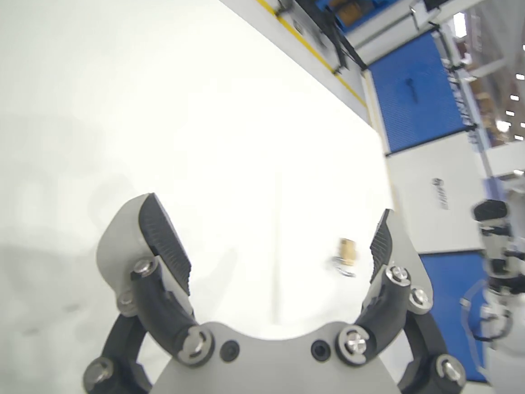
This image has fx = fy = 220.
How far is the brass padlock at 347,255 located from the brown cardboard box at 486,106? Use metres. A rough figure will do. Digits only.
4.56
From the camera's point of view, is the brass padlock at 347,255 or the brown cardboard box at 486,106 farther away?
brown cardboard box
